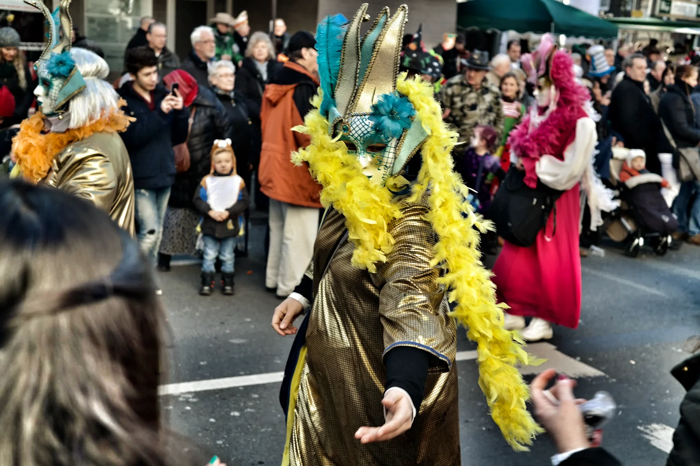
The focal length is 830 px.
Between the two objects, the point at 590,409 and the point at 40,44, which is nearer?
the point at 590,409

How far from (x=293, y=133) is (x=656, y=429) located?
3560 mm

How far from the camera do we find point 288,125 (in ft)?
22.2

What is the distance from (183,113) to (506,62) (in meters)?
5.61

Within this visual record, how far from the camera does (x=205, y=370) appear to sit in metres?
5.41

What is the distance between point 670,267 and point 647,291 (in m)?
1.25

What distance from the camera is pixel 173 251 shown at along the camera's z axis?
7.62m

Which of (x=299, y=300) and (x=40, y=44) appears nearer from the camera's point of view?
(x=299, y=300)

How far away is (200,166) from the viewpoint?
7543 millimetres

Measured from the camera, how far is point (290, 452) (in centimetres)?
295

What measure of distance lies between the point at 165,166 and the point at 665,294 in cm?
481

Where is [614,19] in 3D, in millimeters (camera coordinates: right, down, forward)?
(6567, -5309, 20516)

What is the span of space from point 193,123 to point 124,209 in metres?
3.33

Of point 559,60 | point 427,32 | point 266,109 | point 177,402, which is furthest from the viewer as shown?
point 427,32

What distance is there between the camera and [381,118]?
2.76 metres

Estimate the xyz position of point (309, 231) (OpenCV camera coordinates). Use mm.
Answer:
(-347, -9, 7027)

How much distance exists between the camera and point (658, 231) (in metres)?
9.29

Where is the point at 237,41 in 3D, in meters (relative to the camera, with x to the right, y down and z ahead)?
(-1.65, -2.82, 12.17)

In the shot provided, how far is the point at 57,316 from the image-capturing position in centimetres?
96

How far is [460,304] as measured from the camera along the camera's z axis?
8.79 feet

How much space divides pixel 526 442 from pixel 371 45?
1449 mm

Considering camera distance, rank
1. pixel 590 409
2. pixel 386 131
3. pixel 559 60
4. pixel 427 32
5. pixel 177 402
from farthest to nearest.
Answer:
pixel 427 32
pixel 559 60
pixel 177 402
pixel 386 131
pixel 590 409

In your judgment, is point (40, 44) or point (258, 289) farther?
point (40, 44)
